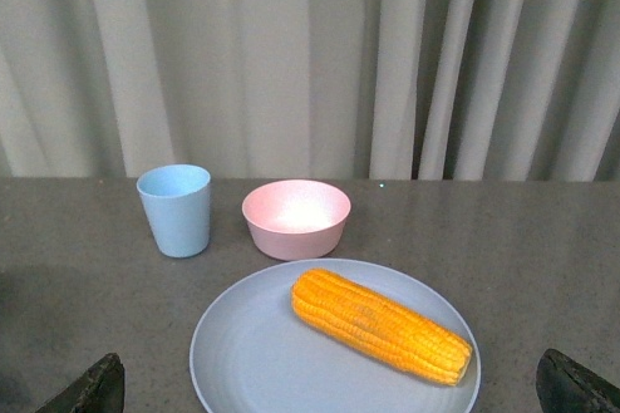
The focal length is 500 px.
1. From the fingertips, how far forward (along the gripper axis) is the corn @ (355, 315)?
roughly 24.6 cm
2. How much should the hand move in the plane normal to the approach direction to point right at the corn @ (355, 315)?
4.6 cm to the right, then 17.4 cm down
